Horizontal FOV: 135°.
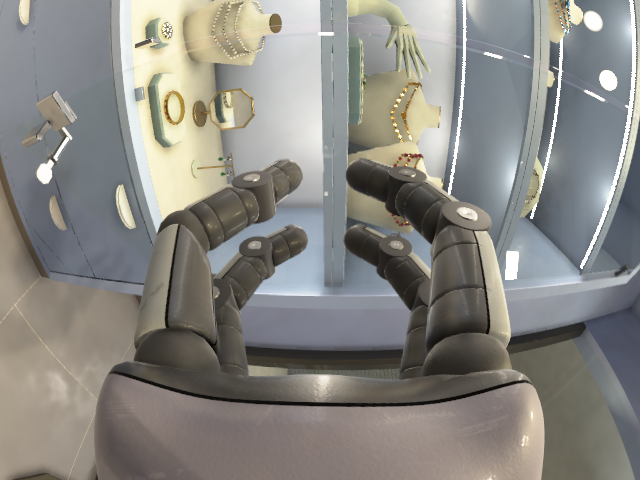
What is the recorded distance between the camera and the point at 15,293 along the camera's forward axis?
460 mm

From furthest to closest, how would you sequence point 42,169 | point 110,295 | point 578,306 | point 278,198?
point 578,306 → point 110,295 → point 42,169 → point 278,198

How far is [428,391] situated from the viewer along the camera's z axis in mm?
34

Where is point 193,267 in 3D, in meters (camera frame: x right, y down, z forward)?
(-0.032, 0.007, 0.063)

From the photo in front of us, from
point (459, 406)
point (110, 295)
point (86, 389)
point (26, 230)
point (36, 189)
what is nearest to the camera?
point (459, 406)

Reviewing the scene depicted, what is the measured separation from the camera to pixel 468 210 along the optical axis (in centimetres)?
7.8

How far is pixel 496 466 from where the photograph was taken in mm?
21

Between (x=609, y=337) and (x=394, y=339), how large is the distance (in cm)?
165.4

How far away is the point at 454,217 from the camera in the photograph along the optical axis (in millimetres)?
76

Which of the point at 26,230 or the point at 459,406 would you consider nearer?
the point at 459,406

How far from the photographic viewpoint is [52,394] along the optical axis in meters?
0.525

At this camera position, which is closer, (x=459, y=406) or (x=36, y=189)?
(x=459, y=406)

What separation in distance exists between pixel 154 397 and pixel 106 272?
0.714 m

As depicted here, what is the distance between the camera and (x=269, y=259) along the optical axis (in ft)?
0.420

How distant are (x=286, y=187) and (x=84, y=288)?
3.902 ft

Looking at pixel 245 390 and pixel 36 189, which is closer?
pixel 245 390

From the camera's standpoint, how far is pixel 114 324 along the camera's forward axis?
96.8 centimetres

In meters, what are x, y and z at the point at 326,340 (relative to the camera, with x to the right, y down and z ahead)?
(0.031, 0.476, 1.231)

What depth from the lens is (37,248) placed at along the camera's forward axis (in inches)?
20.15

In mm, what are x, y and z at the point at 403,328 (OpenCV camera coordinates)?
(384, 407, 1171)

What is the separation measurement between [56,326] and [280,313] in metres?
0.946

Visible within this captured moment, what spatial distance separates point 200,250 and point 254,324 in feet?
3.996

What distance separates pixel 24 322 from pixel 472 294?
112.2 cm
